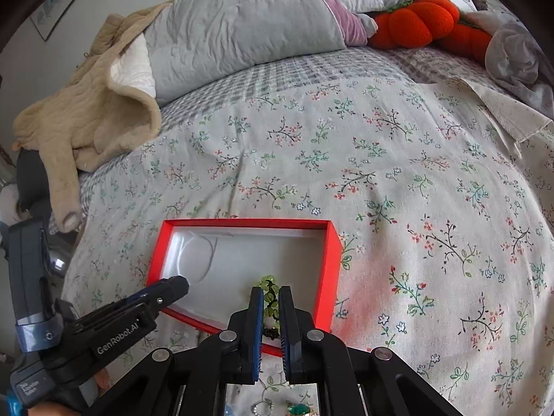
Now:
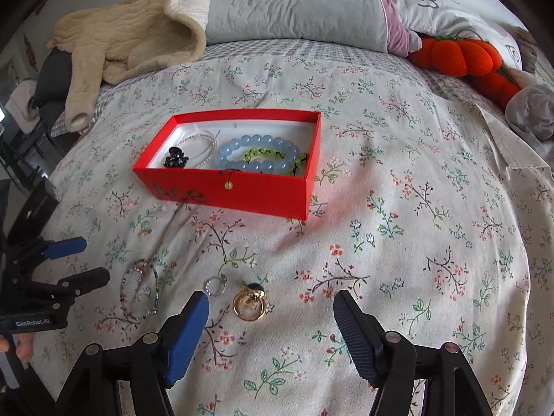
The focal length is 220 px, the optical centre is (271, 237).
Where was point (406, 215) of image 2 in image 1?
[433, 279]
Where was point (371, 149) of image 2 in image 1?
[379, 203]
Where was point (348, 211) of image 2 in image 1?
[373, 304]
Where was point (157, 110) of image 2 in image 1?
[139, 203]
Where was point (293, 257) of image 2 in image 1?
hidden
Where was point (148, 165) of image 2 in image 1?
hidden
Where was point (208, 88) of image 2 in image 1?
[180, 165]
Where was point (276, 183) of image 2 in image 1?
hidden
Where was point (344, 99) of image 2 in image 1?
[327, 133]
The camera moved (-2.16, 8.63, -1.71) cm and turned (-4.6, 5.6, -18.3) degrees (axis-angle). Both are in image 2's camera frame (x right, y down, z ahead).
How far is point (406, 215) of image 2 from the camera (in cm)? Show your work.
Same point in image 1: (433, 279)
Lens distortion: too large to triangulate
Depth by eye ≈ 18.6 cm
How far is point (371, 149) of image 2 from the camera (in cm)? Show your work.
Same point in image 1: (379, 203)
Lens distortion: too large to triangulate
Depth by eye ≈ 22.7 cm
